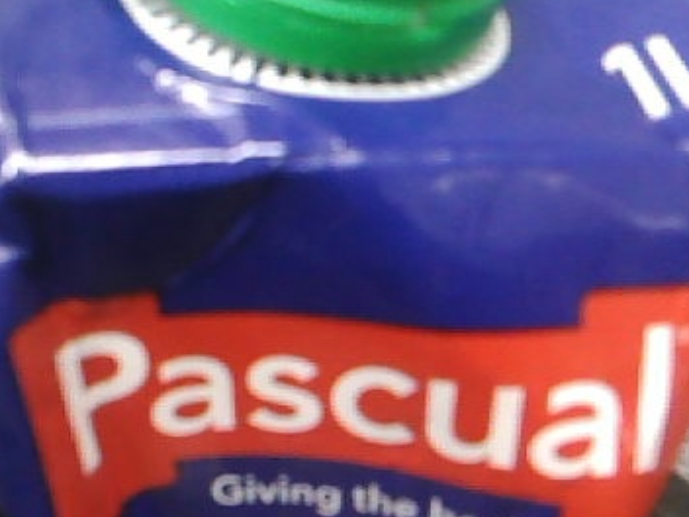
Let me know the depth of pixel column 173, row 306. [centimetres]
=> 6.3 centimetres
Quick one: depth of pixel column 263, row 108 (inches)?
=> 2.4 inches
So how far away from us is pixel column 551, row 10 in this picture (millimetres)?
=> 70 millimetres
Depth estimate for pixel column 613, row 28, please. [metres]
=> 0.070 metres
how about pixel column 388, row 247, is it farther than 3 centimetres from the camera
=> Yes
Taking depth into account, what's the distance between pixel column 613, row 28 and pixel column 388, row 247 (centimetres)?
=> 2.4 centimetres
